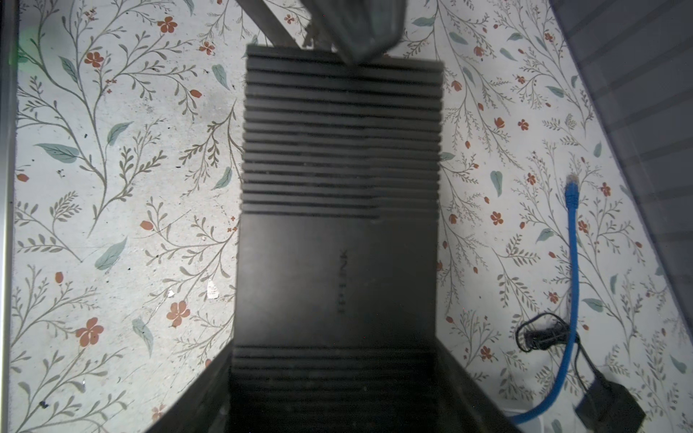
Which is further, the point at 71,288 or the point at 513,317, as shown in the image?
the point at 513,317

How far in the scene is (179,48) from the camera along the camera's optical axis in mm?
260

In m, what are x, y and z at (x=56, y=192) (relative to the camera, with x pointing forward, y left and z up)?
(0.210, 0.240, 0.015)

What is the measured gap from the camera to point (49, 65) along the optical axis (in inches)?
9.06

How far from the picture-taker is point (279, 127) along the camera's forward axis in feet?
0.250

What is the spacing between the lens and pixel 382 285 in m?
0.077

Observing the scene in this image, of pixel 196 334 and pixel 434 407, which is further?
pixel 196 334

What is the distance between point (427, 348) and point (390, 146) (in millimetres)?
61

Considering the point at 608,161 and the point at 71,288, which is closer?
the point at 71,288

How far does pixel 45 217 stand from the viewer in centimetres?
20.4

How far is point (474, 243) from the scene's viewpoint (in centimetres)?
28.2

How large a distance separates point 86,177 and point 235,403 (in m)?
0.252

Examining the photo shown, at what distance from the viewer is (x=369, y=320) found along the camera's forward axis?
76 mm

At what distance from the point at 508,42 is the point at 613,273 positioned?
13.15 inches

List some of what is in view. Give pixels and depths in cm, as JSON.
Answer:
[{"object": "plug", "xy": [571, 184], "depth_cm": 32.1}, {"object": "switch", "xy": [338, 179], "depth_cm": 7.7}]

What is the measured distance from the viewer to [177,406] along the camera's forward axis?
0.063 meters

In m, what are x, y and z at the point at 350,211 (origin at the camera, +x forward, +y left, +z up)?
(0.077, -0.005, 0.000)

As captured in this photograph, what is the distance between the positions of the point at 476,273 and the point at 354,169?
263 millimetres
